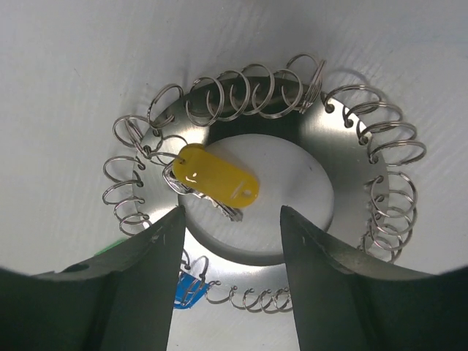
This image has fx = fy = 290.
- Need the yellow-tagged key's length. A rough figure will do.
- It comes to about 47 mm.
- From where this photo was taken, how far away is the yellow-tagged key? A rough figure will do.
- Roughly 148 mm.
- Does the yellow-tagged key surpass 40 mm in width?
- No.
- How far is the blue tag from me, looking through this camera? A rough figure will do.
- About 202 mm.
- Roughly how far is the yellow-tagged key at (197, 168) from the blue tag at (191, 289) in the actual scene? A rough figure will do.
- Best guess: 101 mm.
